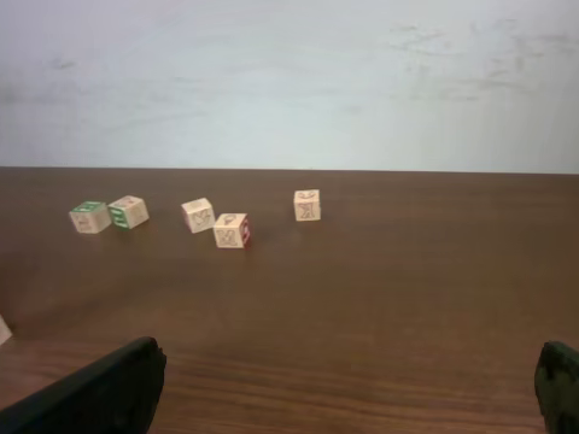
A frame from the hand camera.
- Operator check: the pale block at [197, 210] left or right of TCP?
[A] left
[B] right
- [A] left
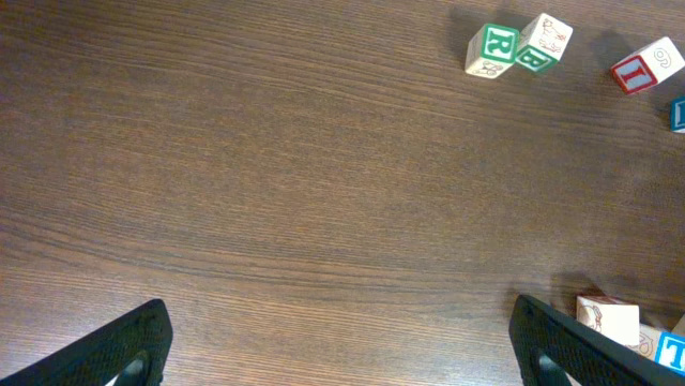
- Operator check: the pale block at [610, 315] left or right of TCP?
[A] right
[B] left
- [A] right
